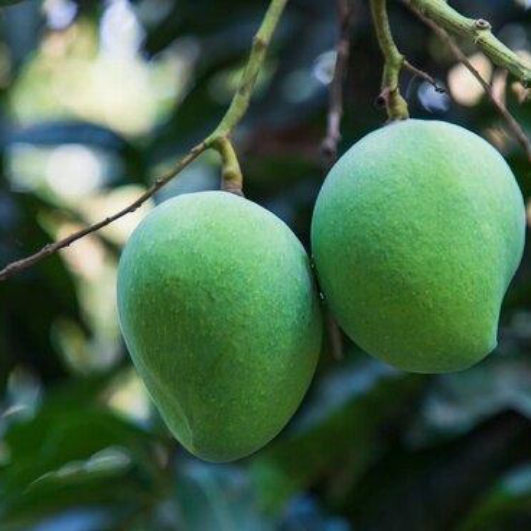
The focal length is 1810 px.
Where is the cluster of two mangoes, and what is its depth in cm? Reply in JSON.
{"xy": [370, 277], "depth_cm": 67.7}
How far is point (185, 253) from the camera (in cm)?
67.8
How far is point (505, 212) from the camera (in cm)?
70.3
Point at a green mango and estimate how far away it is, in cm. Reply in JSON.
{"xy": [218, 319], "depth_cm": 67.3}
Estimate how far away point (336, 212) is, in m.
0.69
